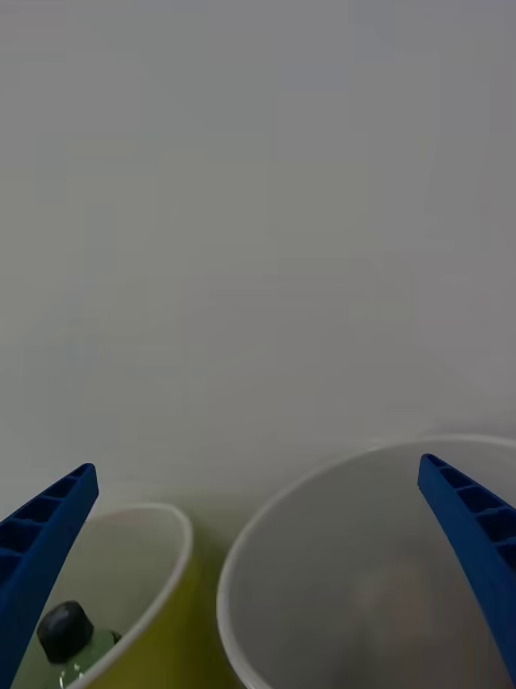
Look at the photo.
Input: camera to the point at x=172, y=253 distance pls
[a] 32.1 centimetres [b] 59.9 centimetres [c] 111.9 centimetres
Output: a
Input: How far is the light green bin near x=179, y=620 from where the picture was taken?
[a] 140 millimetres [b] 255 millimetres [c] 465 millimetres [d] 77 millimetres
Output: b
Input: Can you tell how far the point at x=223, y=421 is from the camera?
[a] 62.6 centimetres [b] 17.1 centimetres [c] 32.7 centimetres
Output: c
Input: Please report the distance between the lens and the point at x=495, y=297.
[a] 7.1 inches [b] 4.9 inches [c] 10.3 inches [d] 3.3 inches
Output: c
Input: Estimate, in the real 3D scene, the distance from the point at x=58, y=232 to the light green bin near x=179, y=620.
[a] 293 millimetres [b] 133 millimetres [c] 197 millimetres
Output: a
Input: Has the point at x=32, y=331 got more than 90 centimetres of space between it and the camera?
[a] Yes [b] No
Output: b
